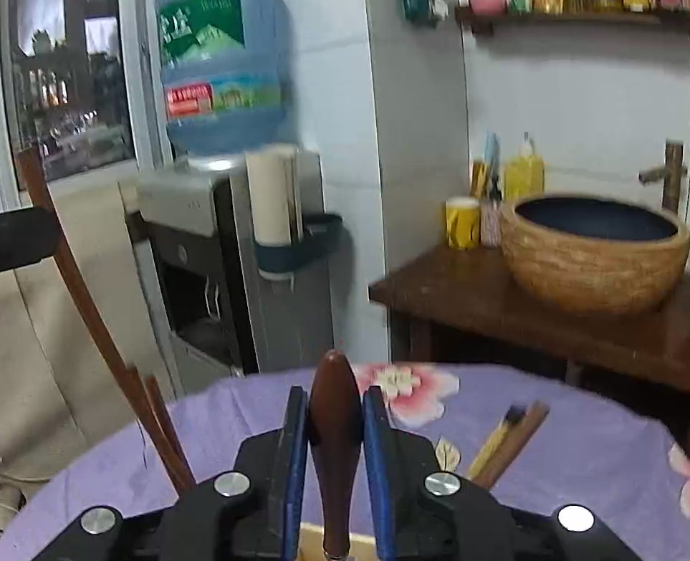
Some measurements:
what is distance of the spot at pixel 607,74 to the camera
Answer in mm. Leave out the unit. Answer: 813
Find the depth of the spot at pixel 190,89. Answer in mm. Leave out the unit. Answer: 763
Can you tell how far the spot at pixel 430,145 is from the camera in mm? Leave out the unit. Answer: 980
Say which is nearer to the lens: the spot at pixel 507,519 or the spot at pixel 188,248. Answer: spot at pixel 507,519
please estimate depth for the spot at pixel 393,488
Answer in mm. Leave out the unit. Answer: 75
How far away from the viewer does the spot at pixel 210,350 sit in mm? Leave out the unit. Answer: 999
